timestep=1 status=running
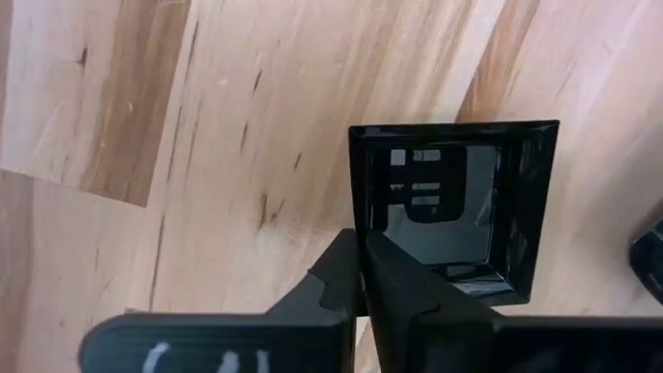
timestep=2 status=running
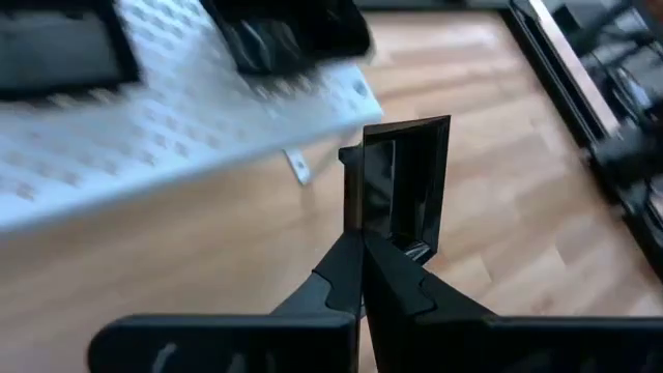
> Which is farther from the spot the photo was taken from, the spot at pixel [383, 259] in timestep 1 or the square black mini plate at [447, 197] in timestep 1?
square black mini plate at [447, 197] in timestep 1
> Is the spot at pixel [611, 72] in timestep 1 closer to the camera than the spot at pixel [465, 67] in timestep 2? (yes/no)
Yes
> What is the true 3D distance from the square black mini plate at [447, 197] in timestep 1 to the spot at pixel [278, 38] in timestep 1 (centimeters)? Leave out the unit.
7.2
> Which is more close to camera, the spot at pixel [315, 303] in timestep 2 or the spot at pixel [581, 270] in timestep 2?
spot at pixel [315, 303] in timestep 2
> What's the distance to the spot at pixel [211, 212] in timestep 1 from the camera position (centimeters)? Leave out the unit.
11.2
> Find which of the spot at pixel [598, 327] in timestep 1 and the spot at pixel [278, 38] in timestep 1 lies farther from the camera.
spot at pixel [278, 38] in timestep 1
